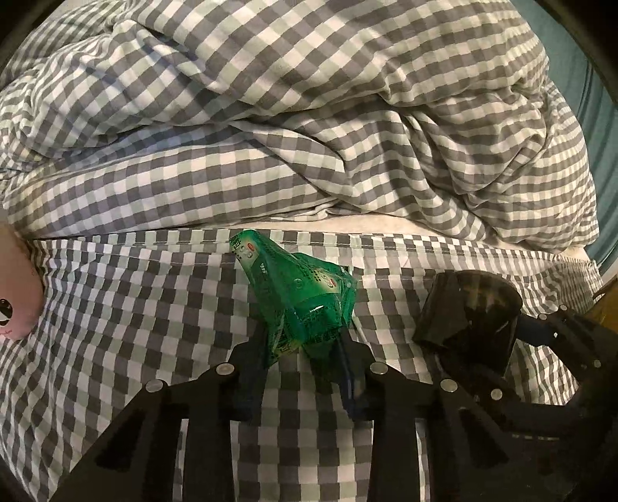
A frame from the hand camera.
(1) how far is the spot at pixel (234, 383) from the spot at pixel (436, 166) in real life
(in centimetres)
Solution: The segment joining the spot at pixel (436, 166) and the spot at pixel (234, 383) has a length of 21.0 cm.
(2) How much is the distance from the spot at pixel (275, 83) to the spot at pixel (262, 182), in centimetres?
Solution: The actual distance between the spot at pixel (275, 83) and the spot at pixel (262, 182) is close to 6.9 cm.
(3) Is the separation between the spot at pixel (275, 83) and the camera under 4 cm? Yes or no?
Solution: no
